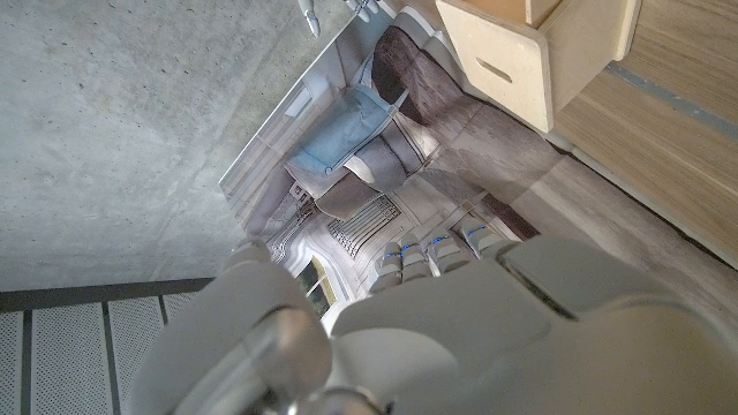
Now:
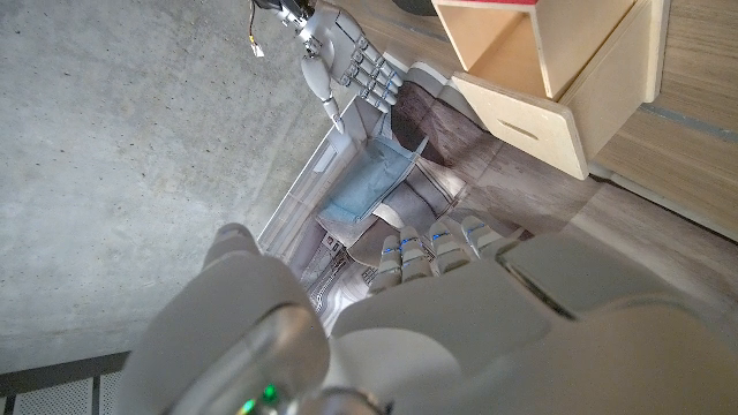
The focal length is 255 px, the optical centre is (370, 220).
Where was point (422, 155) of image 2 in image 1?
[400, 109]
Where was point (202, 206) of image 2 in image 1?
[156, 136]
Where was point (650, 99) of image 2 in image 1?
[619, 57]
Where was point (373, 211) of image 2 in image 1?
[344, 163]
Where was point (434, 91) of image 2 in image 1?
[419, 41]
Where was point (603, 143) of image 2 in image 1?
[570, 97]
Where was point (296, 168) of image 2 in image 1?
[267, 110]
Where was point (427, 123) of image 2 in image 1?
[408, 76]
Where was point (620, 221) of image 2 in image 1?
[573, 192]
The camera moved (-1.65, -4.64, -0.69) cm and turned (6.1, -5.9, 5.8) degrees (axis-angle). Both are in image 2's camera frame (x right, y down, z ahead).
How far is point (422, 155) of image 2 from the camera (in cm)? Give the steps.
Same point in image 1: (400, 109)
Lens distortion: small, but non-square pixels can throw off triangulation
Depth ~ 76.4 cm
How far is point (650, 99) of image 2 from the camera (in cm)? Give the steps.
Same point in image 1: (619, 57)
Lens distortion: small, but non-square pixels can throw off triangulation
Depth ~ 29.0 cm
